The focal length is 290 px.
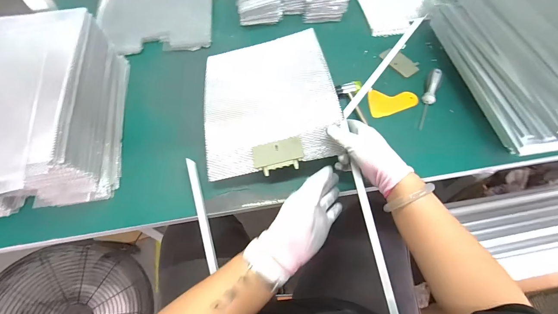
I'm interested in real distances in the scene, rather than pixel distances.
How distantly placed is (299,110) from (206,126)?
0.578ft

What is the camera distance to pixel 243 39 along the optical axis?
2.265ft

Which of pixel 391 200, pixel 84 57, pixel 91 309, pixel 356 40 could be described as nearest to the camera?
pixel 391 200

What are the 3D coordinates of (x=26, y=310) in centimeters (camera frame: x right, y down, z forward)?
(-67.1, 40.7, 75.8)

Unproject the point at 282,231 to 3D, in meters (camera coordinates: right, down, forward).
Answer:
(0.004, 0.097, 0.372)

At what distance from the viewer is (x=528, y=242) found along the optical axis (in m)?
0.701

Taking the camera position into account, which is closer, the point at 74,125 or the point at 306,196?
the point at 306,196

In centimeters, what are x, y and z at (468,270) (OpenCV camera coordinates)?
(23.5, 14.0, 35.4)

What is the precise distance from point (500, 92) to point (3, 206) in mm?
860

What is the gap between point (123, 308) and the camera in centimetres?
89.5

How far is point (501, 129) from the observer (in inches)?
19.37

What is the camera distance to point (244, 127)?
0.532 m

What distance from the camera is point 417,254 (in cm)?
40.2

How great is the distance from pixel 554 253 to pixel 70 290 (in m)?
1.290

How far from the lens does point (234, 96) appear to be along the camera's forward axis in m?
0.562

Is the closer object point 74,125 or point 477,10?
point 74,125

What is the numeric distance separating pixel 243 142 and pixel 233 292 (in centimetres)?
25.7

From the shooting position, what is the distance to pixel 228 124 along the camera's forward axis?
53.5 cm

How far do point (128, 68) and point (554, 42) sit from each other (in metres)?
0.772

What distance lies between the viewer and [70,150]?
41.9 cm

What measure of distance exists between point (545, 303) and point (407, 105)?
754 mm

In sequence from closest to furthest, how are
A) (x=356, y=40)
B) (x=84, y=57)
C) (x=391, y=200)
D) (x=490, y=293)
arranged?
(x=490, y=293), (x=391, y=200), (x=84, y=57), (x=356, y=40)

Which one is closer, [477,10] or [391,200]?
[391,200]
